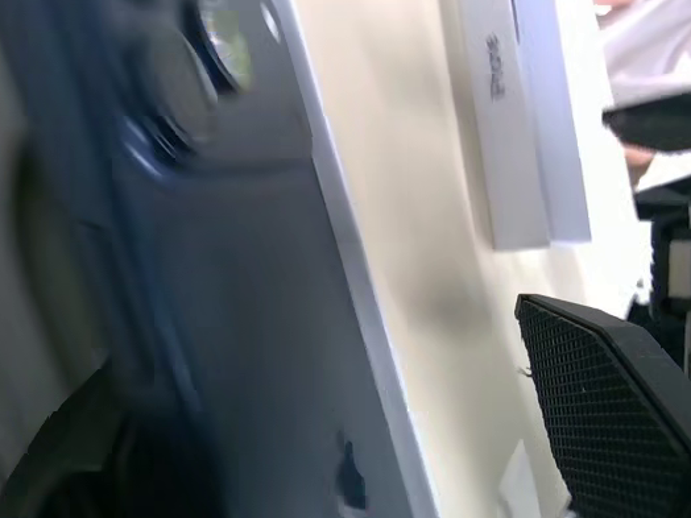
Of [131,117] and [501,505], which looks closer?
[131,117]

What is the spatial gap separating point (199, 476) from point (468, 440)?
16.2 centimetres

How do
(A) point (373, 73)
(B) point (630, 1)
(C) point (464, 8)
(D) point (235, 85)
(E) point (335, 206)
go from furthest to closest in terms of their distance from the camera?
(B) point (630, 1)
(C) point (464, 8)
(A) point (373, 73)
(E) point (335, 206)
(D) point (235, 85)

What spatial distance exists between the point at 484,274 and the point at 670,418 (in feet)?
0.599

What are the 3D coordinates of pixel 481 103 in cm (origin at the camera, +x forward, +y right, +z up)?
(25.5, 6.6, 7.6)

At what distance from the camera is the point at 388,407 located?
0.157 meters

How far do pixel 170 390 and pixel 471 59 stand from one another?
23.7cm

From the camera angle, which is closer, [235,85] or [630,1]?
[235,85]

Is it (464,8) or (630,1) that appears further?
(630,1)

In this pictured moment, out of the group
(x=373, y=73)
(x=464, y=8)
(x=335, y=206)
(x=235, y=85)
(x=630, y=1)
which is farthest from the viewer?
(x=630, y=1)

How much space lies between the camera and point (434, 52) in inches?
8.97

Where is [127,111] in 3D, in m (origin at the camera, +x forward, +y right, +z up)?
(0.067, -0.029, 0.020)

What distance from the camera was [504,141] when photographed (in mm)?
253

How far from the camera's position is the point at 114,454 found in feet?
0.200

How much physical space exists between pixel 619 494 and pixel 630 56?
1082 mm

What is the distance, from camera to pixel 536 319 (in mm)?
97

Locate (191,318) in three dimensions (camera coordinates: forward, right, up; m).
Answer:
(0.068, -0.021, -0.008)

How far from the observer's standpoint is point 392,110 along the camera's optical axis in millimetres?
192

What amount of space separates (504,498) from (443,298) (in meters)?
0.099

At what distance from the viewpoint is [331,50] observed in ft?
0.527

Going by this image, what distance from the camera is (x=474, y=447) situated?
0.692 ft

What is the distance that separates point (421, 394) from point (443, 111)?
0.123 metres

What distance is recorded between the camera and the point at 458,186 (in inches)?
9.13
